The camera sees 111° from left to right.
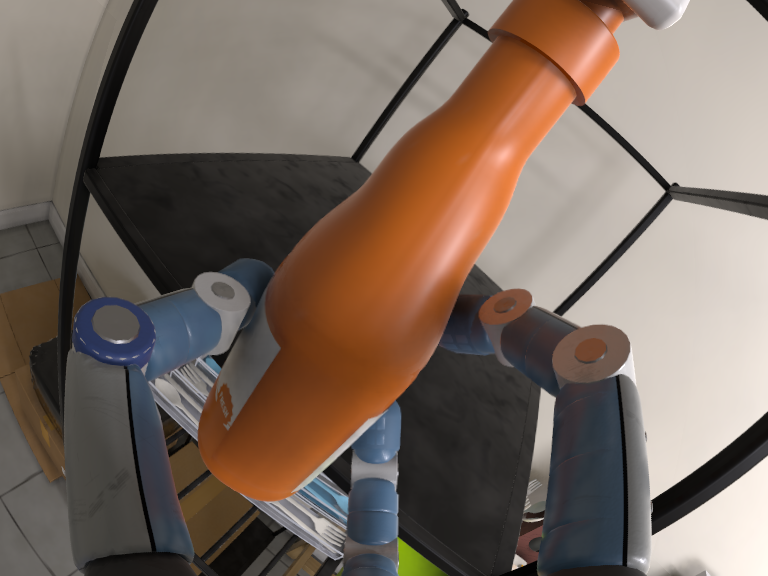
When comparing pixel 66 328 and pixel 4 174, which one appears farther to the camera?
pixel 4 174

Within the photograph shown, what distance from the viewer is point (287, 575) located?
889 millimetres

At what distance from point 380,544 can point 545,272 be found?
2.049 ft

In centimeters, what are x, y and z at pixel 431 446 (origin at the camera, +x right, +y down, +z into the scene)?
(3.1, 10.4, 24.5)

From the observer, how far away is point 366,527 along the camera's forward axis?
114 mm

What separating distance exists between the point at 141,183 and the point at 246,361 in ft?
0.770

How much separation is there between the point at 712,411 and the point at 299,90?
1077 mm

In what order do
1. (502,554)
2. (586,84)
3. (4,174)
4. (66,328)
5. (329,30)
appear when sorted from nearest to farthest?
(586,84) → (502,554) → (66,328) → (329,30) → (4,174)

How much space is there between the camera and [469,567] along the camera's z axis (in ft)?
0.602

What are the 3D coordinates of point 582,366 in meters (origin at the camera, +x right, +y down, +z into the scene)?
(0.040, 0.016, 0.072)

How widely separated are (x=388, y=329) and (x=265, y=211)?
27.9 cm

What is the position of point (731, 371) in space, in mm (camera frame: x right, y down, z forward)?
(666, 160, 541)

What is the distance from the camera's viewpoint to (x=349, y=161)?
594mm

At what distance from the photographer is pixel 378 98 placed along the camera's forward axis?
2.263ft

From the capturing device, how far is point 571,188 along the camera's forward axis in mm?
601

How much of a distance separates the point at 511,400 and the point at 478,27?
0.504 m

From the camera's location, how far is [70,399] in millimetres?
52

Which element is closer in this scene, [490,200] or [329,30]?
[490,200]

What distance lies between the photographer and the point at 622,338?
0.235 feet

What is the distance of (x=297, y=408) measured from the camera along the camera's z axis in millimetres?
96

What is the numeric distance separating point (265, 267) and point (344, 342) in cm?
4.4

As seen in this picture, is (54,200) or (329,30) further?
(54,200)

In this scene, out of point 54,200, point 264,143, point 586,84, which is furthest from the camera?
point 54,200
